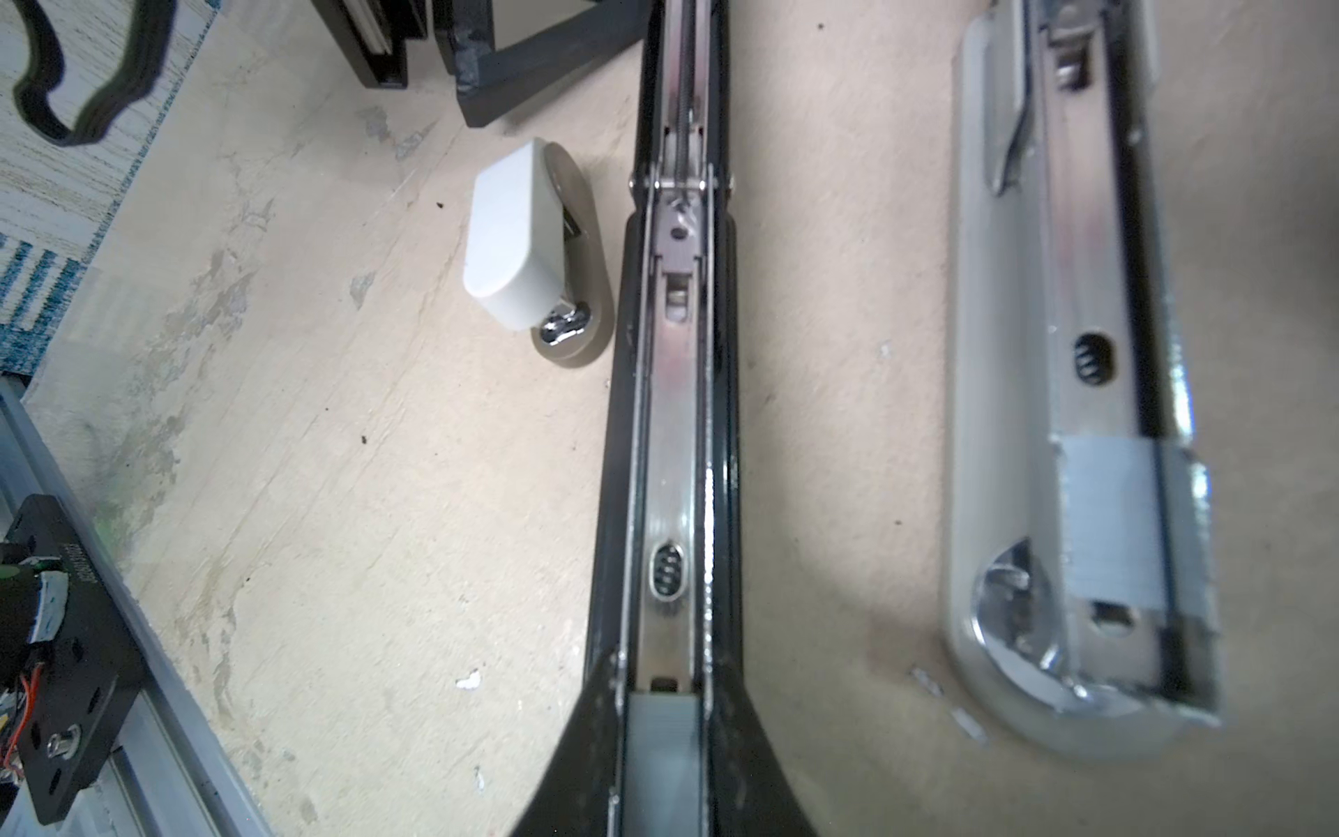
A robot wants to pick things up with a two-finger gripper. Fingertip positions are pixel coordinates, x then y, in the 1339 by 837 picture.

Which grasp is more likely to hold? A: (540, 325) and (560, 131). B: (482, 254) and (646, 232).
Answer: B

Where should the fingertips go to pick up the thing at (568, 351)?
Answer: [[473, 304], [663, 240]]

